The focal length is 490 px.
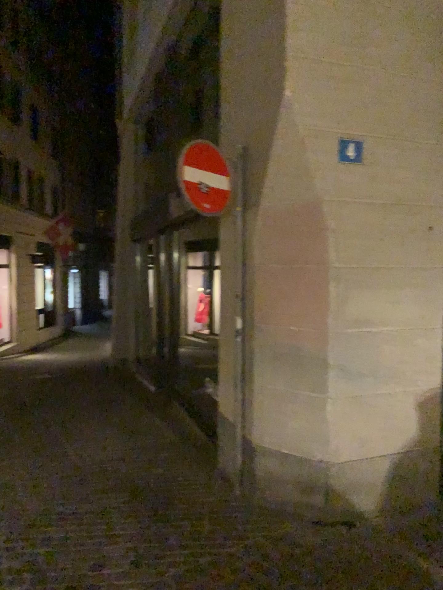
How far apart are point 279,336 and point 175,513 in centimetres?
142

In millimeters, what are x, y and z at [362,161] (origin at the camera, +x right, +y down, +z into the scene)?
(961, -863, 3350)

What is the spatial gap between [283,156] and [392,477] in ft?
7.90

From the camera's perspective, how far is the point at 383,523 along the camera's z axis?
331cm

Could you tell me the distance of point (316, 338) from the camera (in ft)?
11.0

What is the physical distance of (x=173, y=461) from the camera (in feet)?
15.0

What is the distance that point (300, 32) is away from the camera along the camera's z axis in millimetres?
3100

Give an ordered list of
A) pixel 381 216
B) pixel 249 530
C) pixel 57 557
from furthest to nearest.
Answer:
pixel 381 216, pixel 249 530, pixel 57 557

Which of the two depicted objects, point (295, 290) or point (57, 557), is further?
point (295, 290)

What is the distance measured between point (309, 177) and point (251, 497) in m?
2.33

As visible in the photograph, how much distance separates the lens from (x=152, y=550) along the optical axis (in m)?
2.90

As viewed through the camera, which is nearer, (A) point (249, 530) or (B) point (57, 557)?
(B) point (57, 557)

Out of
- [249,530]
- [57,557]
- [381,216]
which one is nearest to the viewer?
[57,557]

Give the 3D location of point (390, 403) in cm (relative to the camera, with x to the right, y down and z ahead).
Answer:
(120, 81, 350)

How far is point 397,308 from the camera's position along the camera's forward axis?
346cm

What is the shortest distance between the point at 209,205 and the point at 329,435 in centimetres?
183

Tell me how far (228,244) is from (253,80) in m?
1.17

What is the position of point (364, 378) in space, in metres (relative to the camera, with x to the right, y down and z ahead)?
(1.00, 0.62, 3.43)

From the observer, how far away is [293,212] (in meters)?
3.38

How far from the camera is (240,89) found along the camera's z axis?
3508mm

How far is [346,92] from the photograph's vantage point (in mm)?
3281

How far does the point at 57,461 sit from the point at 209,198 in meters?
2.90

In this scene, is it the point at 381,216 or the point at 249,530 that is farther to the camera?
the point at 381,216
